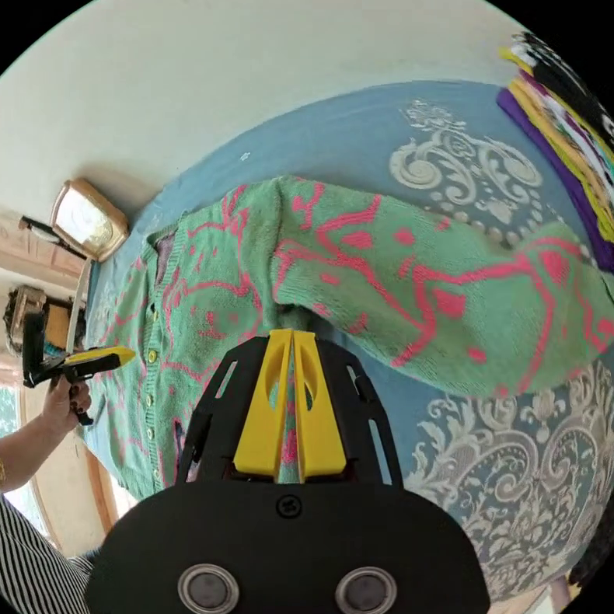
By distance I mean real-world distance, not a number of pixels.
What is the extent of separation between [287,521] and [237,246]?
0.914 ft

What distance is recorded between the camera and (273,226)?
0.249 meters

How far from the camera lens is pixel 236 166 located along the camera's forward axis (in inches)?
15.89

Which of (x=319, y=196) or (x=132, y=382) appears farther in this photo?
(x=132, y=382)

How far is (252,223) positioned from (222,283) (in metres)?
0.085

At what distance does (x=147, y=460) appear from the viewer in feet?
0.893

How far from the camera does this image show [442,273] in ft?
0.608

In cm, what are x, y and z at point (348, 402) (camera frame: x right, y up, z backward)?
(1.6, -3.5, -7.6)

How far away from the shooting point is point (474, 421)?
0.151 metres

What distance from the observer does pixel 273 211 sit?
0.256 metres

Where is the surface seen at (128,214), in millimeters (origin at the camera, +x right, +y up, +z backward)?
(-680, 395, -649)

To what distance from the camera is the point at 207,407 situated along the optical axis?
0.068 m

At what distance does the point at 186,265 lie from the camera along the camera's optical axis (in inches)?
13.02

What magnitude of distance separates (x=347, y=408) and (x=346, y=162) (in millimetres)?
334

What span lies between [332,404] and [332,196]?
0.236 meters

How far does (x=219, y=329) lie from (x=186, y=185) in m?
0.489

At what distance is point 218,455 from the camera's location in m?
0.053

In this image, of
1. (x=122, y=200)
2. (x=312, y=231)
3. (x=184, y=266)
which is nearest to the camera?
(x=312, y=231)

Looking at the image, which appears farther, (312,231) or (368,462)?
(312,231)

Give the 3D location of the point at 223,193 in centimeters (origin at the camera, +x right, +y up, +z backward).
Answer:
(-16.1, 23.3, -39.2)

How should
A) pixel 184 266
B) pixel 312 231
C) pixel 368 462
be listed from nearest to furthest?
1. pixel 368 462
2. pixel 312 231
3. pixel 184 266

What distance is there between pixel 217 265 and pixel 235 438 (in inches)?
10.46

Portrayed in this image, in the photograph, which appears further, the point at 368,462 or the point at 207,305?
the point at 207,305
